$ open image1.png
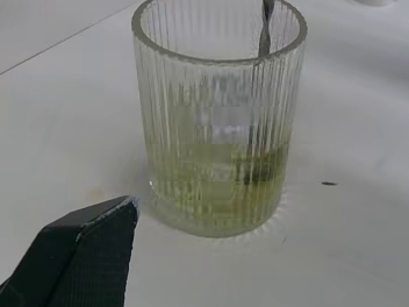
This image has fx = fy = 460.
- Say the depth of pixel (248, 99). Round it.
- 17 cm
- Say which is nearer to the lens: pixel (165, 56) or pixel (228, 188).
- Pixel (165, 56)
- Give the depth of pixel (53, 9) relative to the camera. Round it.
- 39 cm
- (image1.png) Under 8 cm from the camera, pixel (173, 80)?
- Nope
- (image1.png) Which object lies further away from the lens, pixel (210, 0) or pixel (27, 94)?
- Pixel (27, 94)
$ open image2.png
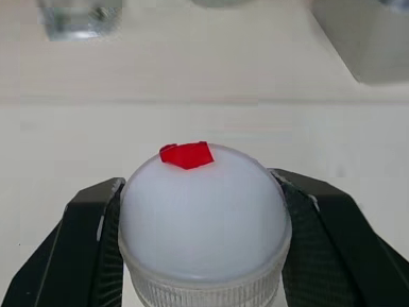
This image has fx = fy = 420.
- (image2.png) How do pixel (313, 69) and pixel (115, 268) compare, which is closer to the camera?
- Pixel (115, 268)
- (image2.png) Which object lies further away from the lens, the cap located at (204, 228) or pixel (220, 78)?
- Pixel (220, 78)
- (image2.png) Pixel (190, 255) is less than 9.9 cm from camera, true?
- Yep
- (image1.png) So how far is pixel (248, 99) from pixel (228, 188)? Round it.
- 4 cm
